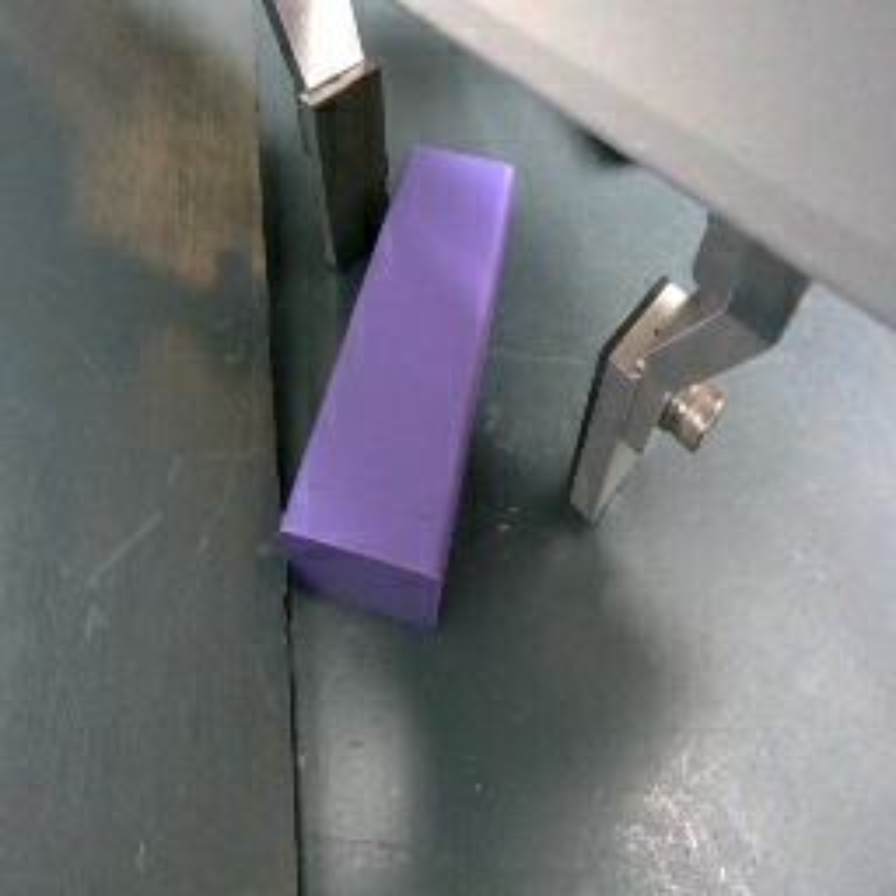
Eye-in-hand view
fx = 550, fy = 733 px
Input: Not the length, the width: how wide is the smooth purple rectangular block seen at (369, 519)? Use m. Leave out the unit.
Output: 0.031
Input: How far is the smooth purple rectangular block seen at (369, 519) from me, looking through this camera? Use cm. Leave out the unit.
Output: 10.7
